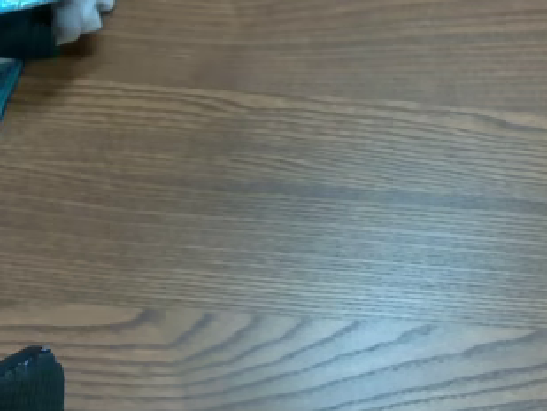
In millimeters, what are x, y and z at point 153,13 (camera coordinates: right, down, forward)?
(-92, -149, 452)

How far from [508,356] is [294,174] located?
0.186m

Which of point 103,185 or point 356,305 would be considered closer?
point 356,305

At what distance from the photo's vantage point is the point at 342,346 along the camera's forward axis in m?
0.364

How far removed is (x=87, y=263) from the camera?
0.384 metres

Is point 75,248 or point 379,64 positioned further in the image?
point 379,64

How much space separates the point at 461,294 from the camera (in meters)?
0.373

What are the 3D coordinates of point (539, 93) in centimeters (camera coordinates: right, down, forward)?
(20.7, -8.8, 42.5)

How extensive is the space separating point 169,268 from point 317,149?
130mm

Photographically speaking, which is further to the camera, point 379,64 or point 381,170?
point 379,64

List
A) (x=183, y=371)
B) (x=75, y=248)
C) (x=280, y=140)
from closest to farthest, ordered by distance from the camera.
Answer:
(x=183, y=371)
(x=75, y=248)
(x=280, y=140)

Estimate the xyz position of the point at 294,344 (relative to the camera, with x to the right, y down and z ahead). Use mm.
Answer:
(14, 86, 365)

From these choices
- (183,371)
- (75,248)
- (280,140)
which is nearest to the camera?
(183,371)

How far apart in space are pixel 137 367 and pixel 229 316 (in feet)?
0.202

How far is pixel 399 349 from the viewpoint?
0.362 metres

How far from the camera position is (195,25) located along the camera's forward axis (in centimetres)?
44.8

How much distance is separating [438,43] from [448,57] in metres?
0.015

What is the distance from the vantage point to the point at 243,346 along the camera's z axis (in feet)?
1.198

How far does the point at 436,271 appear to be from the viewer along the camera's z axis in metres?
0.379

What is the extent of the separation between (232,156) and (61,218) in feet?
0.390

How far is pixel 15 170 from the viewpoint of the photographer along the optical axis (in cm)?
40.7

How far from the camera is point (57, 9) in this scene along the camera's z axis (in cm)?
37.9

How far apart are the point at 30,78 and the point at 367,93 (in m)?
0.245
